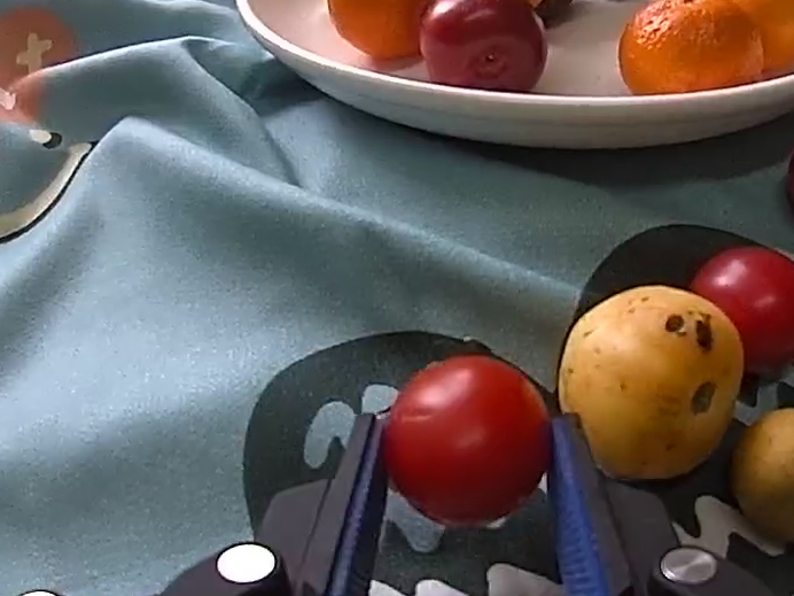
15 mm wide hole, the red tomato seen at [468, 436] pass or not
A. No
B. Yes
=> A
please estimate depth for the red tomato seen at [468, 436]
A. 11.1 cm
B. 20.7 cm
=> A
